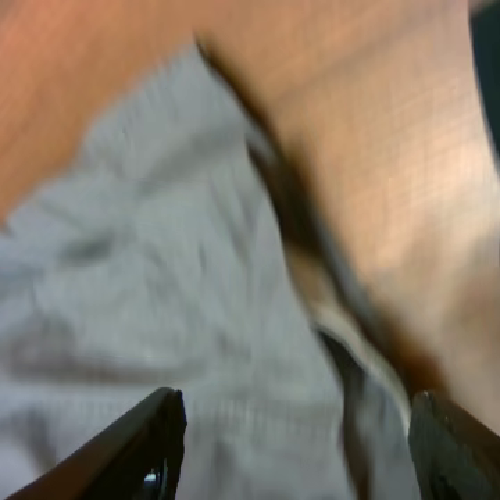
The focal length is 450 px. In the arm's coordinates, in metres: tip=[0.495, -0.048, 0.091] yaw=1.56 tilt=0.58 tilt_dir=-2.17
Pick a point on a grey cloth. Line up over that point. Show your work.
Grey cloth: at (134, 320)
Where the gripper would land: (415, 308)
Gap right in the picture ≈ -0.140 m
Gap up in the picture ≈ -0.020 m
Picture right, in the arm's axes = (cos(yaw), sin(yaw)) = (cos(1.56), sin(1.56)) = (0.011, 1.000)
Picture up, in the arm's axes = (-sin(yaw), cos(yaw)) = (-1.000, 0.011)
Move = gap right × picture right + gap up × picture up = -0.140 × (0.011, 1.000) + (-0.020) × (-1.000, 0.011) = (0.018, -0.140) m
New position = tip + move = (0.495, -0.048) + (0.018, -0.140) = (0.513, -0.188) m
Distance to move = √(0.018² + (-0.140)²) = 0.141 m
Lined up already (within 0.02 m)? 0.141 ≥ 0.02, so no
